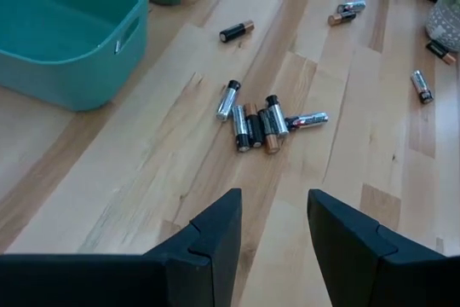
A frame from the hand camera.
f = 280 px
**Question:** What distance along the pointing axis separates the jaws from the teal bin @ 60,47, in inches? Digits only.
**Answer:** 8.2

**Question:** What distance along the pointing axis separates the jaws from the copper-topped battery @ 244,28, in inches? Digits only.
**Answer:** 11.2

**Question:** am i left of the copper-topped battery @ 244,28
Yes or no?
**Answer:** No

**Question:** Figure out whether the teal bin lies left or right of the hand.
**Answer:** left

**Question:** Looking at the wrist camera feed, what's the up/down separation between the teal bin and the gripper's pointing line, in inches? Digits only. Positive means up.
**Answer:** 2.6

